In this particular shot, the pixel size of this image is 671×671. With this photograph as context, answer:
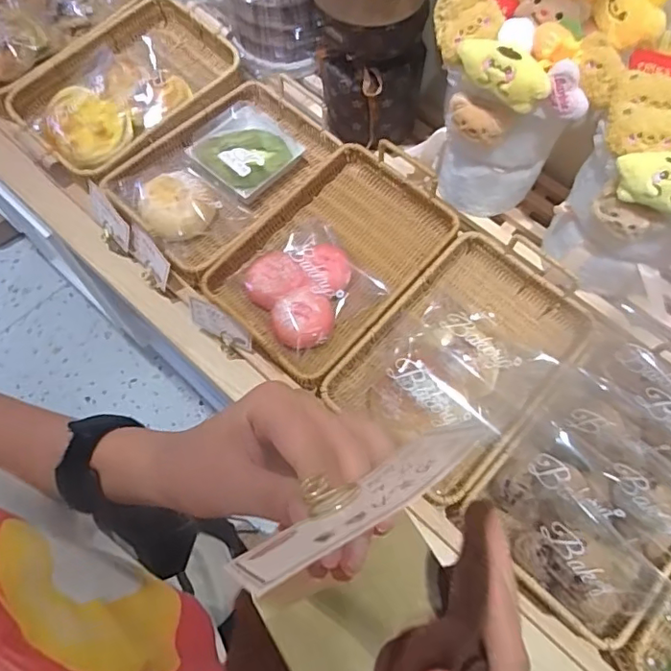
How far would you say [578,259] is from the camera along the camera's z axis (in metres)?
0.658

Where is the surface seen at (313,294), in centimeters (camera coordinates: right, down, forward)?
(-2.7, -5.1, 67.0)

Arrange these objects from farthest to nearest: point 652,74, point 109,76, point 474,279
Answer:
1. point 109,76
2. point 474,279
3. point 652,74

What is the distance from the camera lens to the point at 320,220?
0.742m

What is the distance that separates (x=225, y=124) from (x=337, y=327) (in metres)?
0.359

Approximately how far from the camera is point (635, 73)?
532 mm

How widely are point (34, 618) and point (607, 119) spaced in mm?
606

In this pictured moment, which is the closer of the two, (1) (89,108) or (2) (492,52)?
(2) (492,52)

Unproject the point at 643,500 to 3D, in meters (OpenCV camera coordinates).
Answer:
(0.305, 0.163, 0.535)

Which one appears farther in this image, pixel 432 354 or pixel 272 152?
pixel 272 152

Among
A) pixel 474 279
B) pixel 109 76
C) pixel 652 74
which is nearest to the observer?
pixel 652 74

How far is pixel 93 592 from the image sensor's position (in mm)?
267

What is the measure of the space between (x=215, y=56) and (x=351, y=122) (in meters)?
0.279

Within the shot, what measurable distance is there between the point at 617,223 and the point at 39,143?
2.490 feet

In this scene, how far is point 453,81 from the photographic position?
0.611 m

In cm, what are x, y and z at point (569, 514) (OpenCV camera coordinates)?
(24.0, 18.2, 55.5)

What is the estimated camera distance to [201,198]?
2.372 ft

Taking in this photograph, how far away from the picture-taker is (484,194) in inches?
28.94

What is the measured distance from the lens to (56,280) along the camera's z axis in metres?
1.737

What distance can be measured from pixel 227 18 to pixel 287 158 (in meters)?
0.249

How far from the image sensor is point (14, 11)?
847 mm

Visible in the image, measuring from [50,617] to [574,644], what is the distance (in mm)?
551

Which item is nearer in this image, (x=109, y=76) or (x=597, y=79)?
(x=597, y=79)
